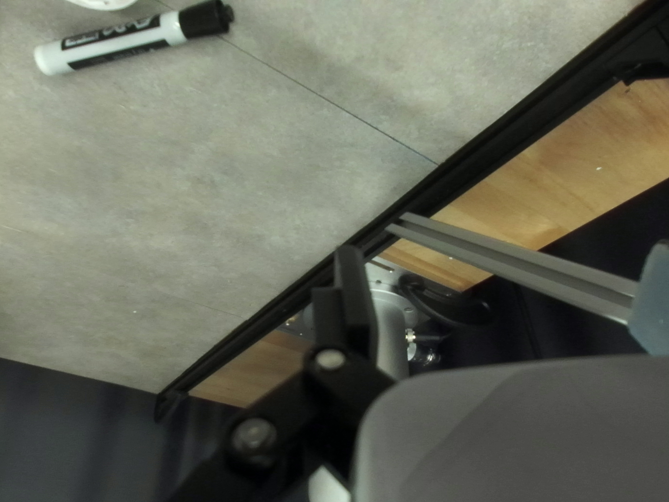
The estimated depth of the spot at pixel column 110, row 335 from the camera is 24.9 in.
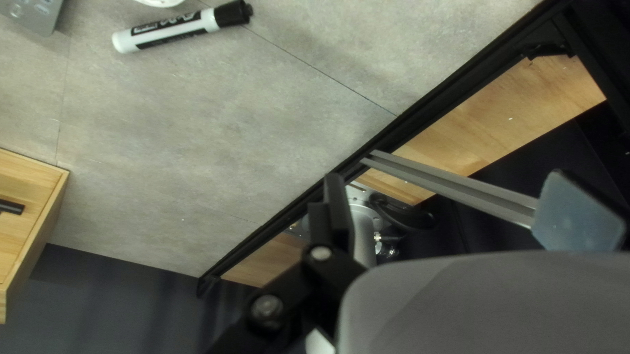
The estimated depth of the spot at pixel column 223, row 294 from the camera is 33.1 in.
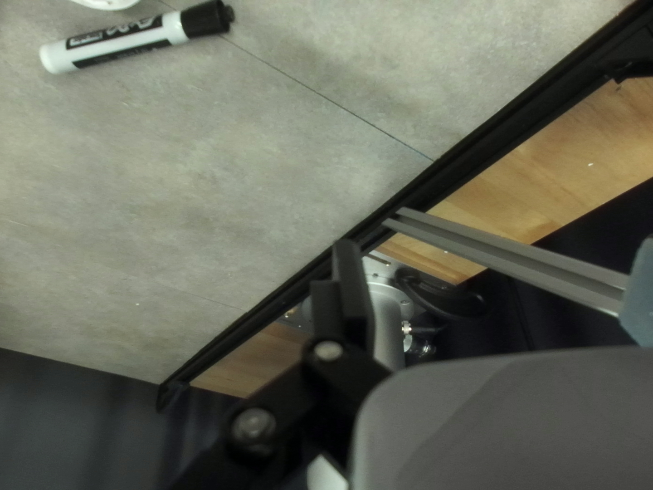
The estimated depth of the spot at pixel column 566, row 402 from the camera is 2.9 in.
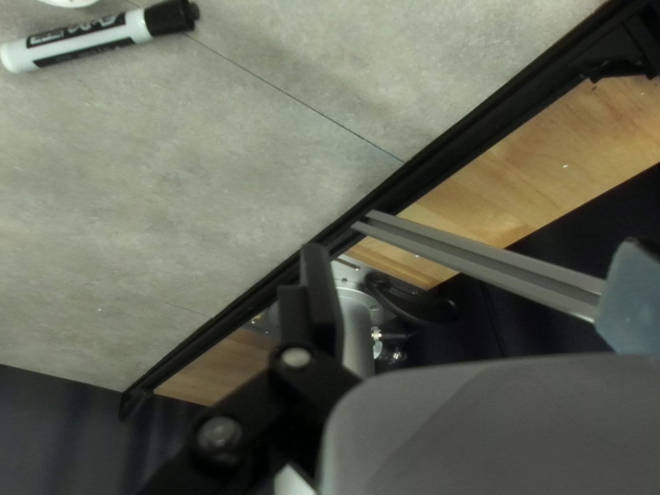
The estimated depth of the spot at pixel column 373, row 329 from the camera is 22.3 in.
